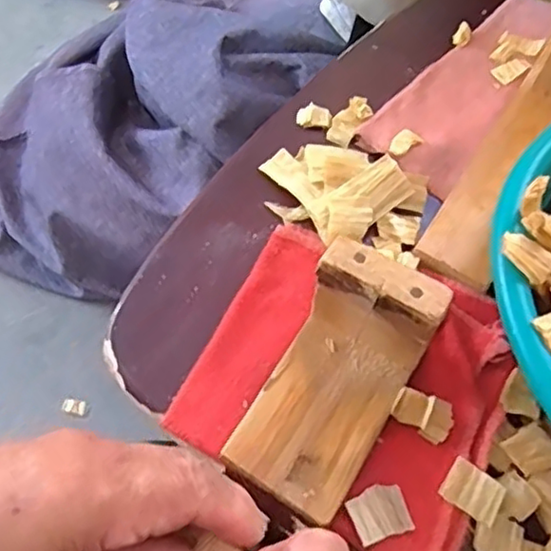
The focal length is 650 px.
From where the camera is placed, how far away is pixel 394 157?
1.421ft

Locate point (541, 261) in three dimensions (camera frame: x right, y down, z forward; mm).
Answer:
(121, -7, 307)

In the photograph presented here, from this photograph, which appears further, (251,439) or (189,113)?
(189,113)

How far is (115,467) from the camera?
0.242m

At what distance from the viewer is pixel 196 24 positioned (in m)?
0.738

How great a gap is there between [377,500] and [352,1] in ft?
1.774

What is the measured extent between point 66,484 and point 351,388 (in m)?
0.165

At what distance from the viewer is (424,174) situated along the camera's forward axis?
43.2 cm

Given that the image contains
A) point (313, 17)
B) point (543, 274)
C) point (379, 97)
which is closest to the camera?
point (543, 274)

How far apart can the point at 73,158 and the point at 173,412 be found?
0.472m

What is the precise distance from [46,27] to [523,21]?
86.5 cm

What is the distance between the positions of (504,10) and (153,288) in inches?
14.13

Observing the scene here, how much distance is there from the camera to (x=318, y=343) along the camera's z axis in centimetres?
35.7

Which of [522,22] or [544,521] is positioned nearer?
[544,521]

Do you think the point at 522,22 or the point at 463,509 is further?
the point at 522,22

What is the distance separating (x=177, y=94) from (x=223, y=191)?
0.310 metres

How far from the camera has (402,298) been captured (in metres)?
0.302

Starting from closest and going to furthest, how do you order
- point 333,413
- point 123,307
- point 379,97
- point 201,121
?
point 333,413
point 123,307
point 379,97
point 201,121

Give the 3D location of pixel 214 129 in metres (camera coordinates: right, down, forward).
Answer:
(-0.065, -0.155, 0.680)

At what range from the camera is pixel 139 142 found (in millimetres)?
753

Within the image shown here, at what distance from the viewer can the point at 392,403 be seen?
34.5cm

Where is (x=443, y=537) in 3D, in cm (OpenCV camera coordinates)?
(7.9, 12.2, 33.1)

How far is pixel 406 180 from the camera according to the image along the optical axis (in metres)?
0.420
